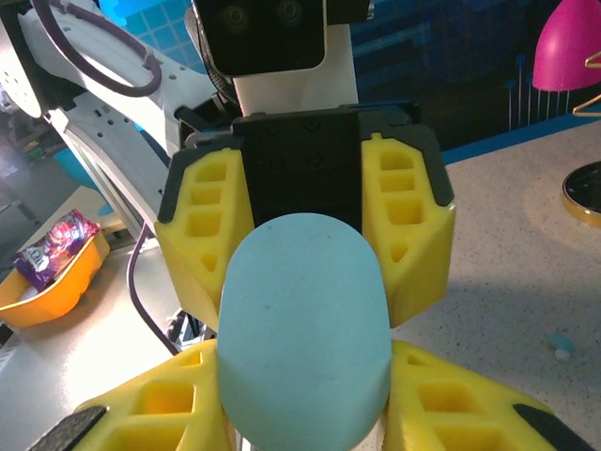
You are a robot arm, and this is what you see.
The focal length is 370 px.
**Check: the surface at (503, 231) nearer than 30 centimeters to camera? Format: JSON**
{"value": false}

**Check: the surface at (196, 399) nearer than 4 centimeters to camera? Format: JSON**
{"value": false}

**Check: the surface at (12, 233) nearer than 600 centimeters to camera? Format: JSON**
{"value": true}

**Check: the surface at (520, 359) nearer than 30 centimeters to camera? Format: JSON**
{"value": false}

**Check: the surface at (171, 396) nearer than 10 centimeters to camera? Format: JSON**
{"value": true}

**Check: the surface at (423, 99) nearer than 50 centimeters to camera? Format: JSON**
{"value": false}

